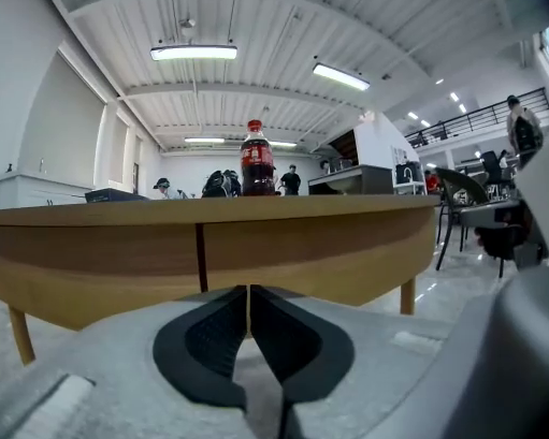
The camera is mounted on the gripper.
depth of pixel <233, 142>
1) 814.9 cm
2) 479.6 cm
2
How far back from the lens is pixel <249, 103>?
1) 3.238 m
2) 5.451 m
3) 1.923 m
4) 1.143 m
1
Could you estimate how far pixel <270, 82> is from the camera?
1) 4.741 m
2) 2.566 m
2
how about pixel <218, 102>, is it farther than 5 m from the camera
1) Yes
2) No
2
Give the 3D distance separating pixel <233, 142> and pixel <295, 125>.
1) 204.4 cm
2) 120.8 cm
1
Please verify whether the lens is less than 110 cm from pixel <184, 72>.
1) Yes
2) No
2
